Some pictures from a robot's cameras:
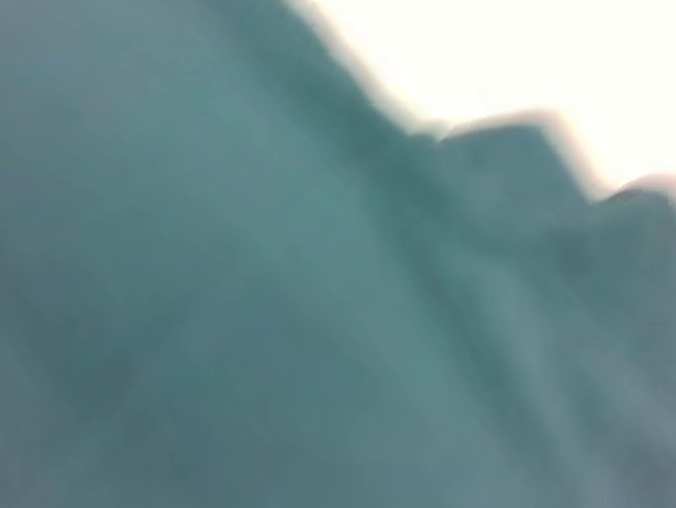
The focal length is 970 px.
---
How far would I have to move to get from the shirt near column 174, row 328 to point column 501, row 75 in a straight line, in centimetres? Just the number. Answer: 24.6
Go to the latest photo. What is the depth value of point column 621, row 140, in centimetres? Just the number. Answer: 51.0
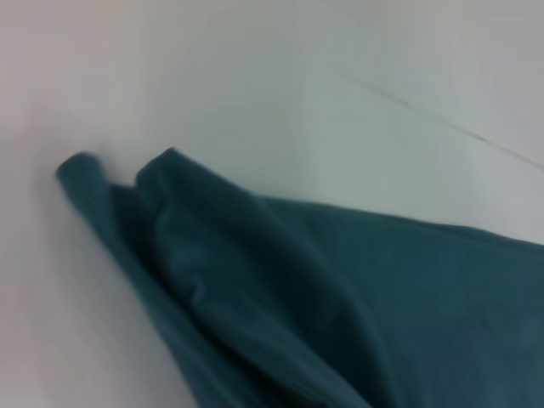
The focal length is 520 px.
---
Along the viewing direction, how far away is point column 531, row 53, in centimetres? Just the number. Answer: 70.2
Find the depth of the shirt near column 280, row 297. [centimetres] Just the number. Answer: 28.5
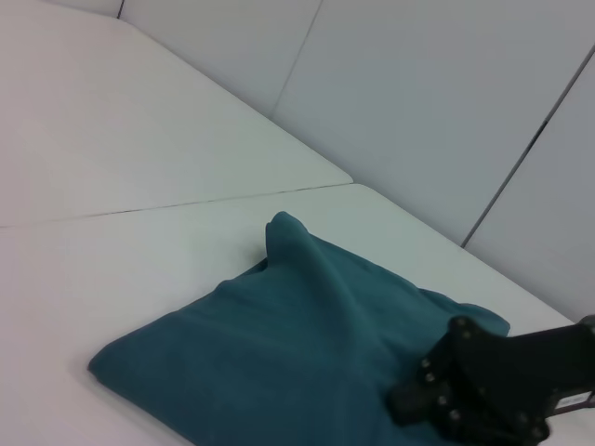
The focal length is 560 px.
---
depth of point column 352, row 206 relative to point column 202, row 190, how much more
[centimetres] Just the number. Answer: 16.6
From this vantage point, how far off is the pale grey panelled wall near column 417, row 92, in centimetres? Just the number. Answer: 83.0
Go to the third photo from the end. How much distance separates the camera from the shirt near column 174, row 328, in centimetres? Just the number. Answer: 35.9
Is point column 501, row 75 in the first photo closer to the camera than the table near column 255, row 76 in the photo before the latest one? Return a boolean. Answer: false
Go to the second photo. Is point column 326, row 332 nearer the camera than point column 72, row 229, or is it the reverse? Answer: point column 72, row 229
